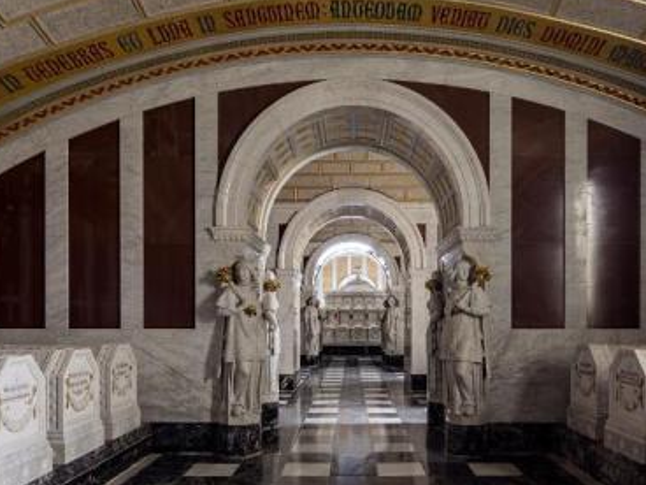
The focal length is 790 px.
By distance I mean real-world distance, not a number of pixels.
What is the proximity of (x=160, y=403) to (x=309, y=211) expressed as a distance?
296 inches

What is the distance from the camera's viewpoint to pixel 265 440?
9199 millimetres

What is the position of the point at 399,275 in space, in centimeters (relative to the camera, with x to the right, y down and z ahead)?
(206, 87, 2118)

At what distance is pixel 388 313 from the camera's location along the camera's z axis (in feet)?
72.3

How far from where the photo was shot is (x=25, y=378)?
5.40 meters

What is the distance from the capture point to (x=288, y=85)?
8.72 meters

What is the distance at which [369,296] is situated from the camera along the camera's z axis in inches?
1086

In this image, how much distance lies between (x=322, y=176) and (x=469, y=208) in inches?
280

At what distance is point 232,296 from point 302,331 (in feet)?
44.8

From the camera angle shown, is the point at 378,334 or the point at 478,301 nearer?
the point at 478,301

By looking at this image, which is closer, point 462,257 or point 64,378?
point 64,378

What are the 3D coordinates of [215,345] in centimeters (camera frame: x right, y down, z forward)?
(-115, 110, 849)

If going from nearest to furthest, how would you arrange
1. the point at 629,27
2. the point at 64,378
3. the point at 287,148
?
1. the point at 64,378
2. the point at 629,27
3. the point at 287,148

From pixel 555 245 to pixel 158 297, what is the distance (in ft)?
14.2

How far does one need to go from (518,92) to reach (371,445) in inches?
166

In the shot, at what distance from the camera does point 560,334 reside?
837 centimetres

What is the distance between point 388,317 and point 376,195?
283 inches

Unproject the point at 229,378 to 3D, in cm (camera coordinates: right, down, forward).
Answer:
(-98, 142, 828)

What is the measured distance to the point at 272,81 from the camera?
8703mm

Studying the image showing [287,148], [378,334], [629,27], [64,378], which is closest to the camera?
[64,378]

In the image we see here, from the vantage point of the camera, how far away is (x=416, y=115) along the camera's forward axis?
8.59 meters

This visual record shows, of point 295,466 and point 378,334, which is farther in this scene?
point 378,334

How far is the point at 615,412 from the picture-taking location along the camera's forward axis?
648 centimetres
